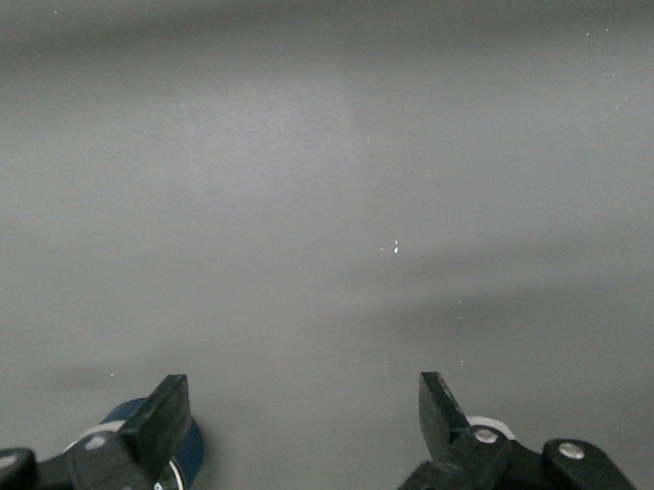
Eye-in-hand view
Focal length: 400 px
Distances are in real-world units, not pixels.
Q1. Calculate the distance from the spot at pixel [214, 243] to the spot at pixel [181, 309].
A1. I get 0.106 m.

Q2. How far is the spot at pixel [121, 270] from me, looking through this camera?
A2. About 0.540 m from the camera.

Q3. Estimate depth: the spot at pixel [230, 30].
A3. The spot at pixel [230, 30] sits about 0.483 m away.

Q4. Would you say the spot at pixel [181, 309] lies more than 0.75 m from where the camera is?
A4. Nope.

Q5. the depth at the spot at pixel [548, 332]?
A5. It's 0.531 m away.

Q6. Is the spot at pixel [436, 18] nearer to the point the photo was taken from than the spot at pixel [1, 331]?
A6. Yep.

Q7. Give me the depth of the spot at pixel [214, 243].
A7. Roughly 0.529 m.

